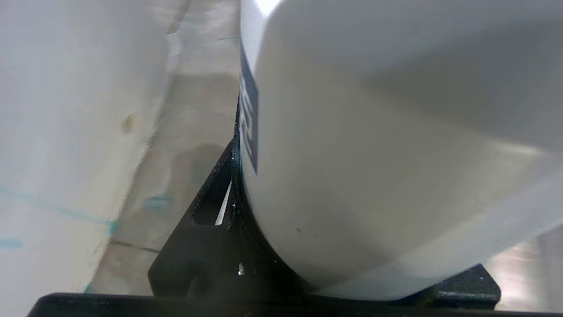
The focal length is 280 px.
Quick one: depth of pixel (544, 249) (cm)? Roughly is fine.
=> It's about 21 cm away.
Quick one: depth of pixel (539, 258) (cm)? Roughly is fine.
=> It's about 21 cm away.
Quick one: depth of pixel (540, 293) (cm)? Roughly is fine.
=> It's about 20 cm away.
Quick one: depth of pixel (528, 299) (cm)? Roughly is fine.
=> It's about 20 cm away.
